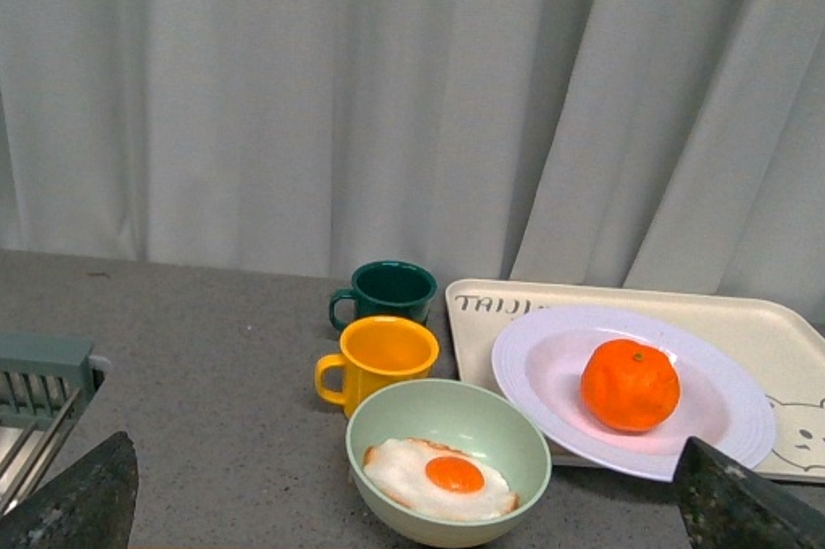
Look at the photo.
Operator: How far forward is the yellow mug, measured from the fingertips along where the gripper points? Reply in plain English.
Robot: 370 mm more.
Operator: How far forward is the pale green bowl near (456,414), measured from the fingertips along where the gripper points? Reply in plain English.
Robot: 304 mm more.
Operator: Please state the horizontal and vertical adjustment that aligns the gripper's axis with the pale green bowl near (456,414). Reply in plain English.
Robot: It's 75 mm to the right and 218 mm down.
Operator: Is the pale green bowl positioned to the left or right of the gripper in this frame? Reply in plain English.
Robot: Right.
